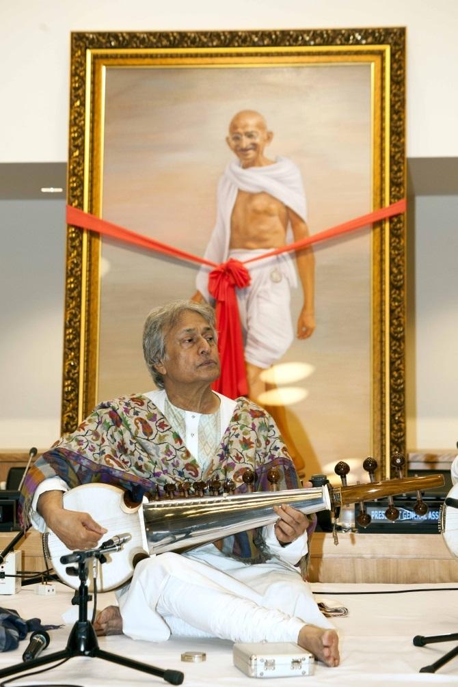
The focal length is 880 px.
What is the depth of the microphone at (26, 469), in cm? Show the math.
Edge pixels: (34, 447), (19, 491)
True size across the line of sight: about 17.8 cm
Apparent size = sqrt((34 - 19)^2 + (491 - 447)^2) = 46 px
Distance from the camera = focal length * true size / apparent size = 880 * 17.8 / 46 = 340.5 cm
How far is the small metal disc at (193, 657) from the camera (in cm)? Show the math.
Edge pixels: (180, 656), (206, 657)
True size across the line of sight: about 6.8 cm
Apparent size = sqrt((206 - 180)^2 + (657 - 656)^2) = 26 px
Distance from the camera = focal length * true size / apparent size = 880 * 6.8 / 26 = 230.2 cm
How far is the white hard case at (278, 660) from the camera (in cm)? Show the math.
Edge pixels: (232, 660), (314, 660)
True size across the line of sight: about 19.7 cm
Apparent size = 314 - 232 = 82 px
Distance from the camera = focal length * true size / apparent size = 880 * 19.7 / 82 = 211.4 cm
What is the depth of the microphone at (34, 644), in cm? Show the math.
Edge pixels: (43, 631), (30, 660)
True size across the line of sight: about 8.4 cm
Apparent size = sqrt((43 - 30)^2 + (660 - 631)^2) = 32 px
Distance from the camera = focal length * true size / apparent size = 880 * 8.4 / 32 = 231.0 cm
